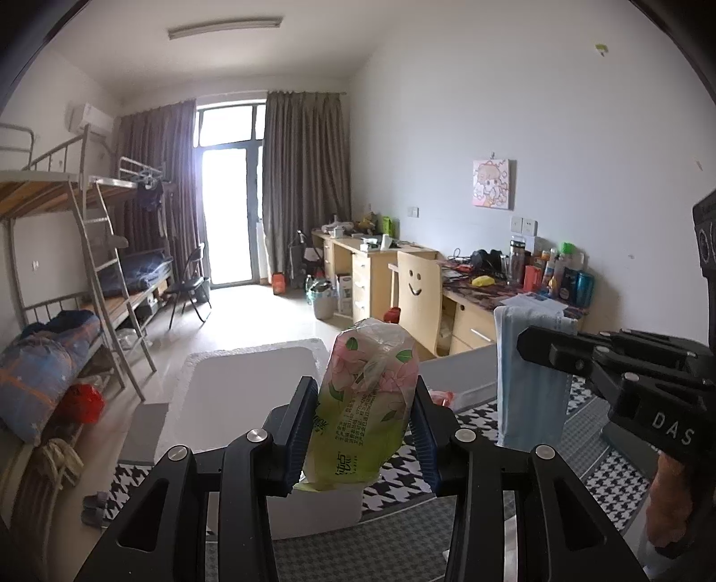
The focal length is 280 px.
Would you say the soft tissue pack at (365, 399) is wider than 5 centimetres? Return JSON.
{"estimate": false}
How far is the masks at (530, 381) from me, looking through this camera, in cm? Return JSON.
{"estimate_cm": 12.7}
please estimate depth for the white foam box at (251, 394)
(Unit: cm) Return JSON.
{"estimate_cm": 31.0}
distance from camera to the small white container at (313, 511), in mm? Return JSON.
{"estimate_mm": 209}
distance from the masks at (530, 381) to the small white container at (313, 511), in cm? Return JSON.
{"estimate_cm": 22.0}
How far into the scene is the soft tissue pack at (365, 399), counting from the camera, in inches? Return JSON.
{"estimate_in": 4.0}
